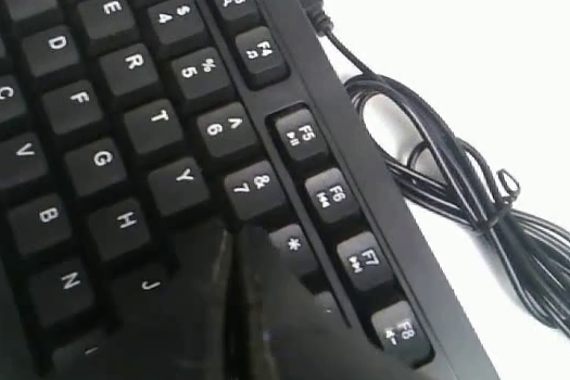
Where does the keyboard at (76,101) sit, left or right, with respect to the gripper?
1: left
2: right
=> 1
How much farther forward along the gripper's axis is the keyboard at (76,101) than the fingertips?
1: 3.8 inches
2: 1.8 inches
=> 2
